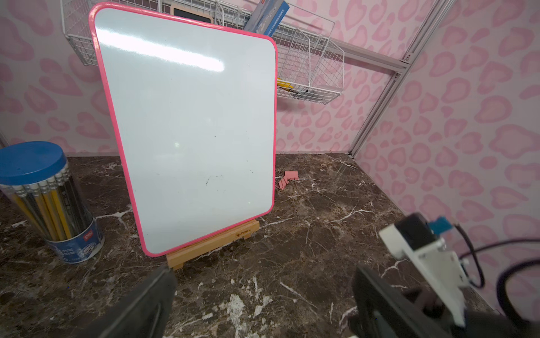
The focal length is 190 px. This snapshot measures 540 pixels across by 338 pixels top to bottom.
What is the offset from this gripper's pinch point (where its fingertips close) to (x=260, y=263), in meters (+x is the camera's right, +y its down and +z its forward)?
(-0.009, 0.147, 0.324)

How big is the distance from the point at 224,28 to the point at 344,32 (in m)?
0.43

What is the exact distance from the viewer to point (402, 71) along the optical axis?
2.217ft

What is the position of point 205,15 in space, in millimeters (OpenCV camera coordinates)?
(-127, -311, 411)

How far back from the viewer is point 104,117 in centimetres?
50.6

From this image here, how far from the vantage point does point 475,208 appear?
56.6cm

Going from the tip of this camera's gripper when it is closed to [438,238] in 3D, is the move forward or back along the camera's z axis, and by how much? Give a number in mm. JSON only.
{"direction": "forward", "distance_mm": 100}

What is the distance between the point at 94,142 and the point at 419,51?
1061mm

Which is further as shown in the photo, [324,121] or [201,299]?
[324,121]

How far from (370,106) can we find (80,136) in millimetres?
1004

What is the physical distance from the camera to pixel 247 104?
35.7 cm

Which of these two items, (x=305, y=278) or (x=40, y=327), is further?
(x=305, y=278)

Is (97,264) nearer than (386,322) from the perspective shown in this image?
No

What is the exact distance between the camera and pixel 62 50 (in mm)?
407

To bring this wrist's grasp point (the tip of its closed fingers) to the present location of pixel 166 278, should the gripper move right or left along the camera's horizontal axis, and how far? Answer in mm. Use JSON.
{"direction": "left", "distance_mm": 44}

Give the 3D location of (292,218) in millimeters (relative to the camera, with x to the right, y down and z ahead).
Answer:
(81, 131, 530)

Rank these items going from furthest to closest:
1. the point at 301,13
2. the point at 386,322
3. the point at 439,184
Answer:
the point at 439,184
the point at 301,13
the point at 386,322

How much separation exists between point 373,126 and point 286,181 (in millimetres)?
507

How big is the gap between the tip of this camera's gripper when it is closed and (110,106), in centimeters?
28.0

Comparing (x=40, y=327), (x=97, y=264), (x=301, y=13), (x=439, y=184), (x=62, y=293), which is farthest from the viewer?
(x=439, y=184)

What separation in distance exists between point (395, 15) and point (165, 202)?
793 mm

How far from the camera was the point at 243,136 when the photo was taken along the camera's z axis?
1.216 ft

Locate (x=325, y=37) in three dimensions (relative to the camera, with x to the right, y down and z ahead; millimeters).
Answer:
(167, -332, 513)

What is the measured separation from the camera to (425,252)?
0.19 m

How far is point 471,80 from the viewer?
54.8 cm

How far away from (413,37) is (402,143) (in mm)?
341

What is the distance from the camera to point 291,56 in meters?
0.54
